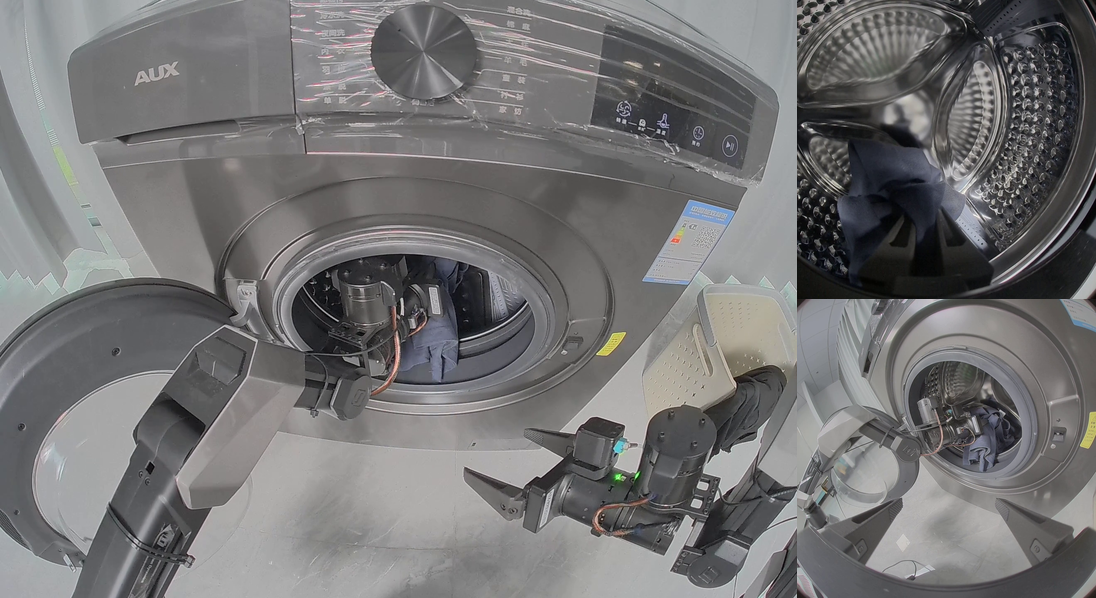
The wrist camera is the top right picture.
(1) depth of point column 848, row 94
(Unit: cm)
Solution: 12.5
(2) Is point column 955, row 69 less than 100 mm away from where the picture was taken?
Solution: no
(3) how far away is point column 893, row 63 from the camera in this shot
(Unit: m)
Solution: 0.142
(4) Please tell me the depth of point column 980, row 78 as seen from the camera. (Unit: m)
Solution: 0.241
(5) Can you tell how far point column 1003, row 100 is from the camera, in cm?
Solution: 27.2
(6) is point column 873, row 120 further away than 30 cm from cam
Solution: no
